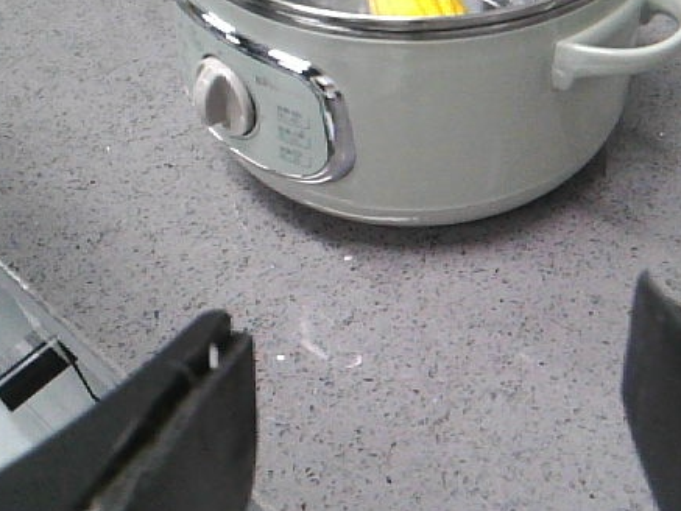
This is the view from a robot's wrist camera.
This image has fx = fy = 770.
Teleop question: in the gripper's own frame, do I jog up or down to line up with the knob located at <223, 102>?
down

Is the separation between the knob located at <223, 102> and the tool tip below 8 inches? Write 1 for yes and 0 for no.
0

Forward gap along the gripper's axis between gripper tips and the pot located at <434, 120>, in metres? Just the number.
0.217

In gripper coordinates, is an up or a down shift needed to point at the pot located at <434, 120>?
down

